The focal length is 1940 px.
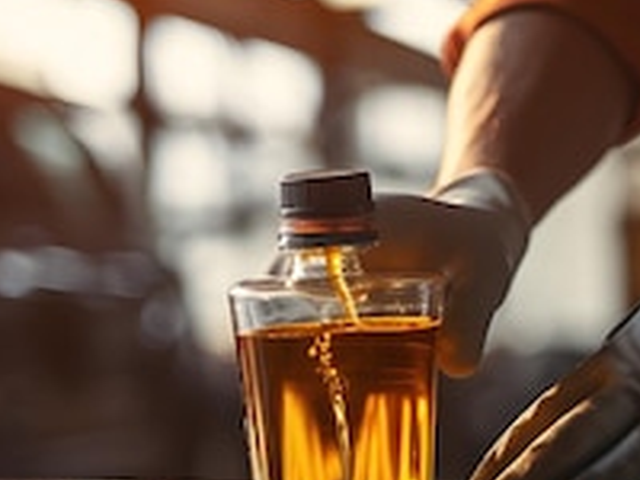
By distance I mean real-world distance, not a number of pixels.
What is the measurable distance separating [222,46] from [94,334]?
601cm

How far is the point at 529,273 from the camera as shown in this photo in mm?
12387

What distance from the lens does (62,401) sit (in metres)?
4.84

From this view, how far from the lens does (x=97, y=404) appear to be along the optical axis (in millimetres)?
4983

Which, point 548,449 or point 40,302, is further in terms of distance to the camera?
point 40,302

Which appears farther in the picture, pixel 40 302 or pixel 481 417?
pixel 481 417

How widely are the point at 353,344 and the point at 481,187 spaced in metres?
0.41

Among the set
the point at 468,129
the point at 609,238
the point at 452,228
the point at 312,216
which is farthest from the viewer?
the point at 609,238

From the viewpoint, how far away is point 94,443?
5099 millimetres

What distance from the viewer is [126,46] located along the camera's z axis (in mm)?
9870

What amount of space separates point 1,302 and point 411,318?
3.76 metres

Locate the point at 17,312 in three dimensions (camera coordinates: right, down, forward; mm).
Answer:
(-726, 173, 4655)

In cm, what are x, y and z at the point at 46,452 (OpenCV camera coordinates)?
(-69, 54, 487)

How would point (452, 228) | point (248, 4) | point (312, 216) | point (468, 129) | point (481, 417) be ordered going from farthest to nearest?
point (248, 4), point (481, 417), point (468, 129), point (452, 228), point (312, 216)

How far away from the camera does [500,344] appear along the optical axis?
9.20 m

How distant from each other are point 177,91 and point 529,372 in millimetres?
3517

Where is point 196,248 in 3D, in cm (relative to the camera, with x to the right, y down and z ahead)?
(-61, 4, 965)

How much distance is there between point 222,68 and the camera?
35.7 feet

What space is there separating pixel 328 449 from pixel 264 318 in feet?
0.23

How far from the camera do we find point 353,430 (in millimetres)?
897

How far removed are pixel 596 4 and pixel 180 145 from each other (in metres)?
8.76

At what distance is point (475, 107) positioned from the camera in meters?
1.38
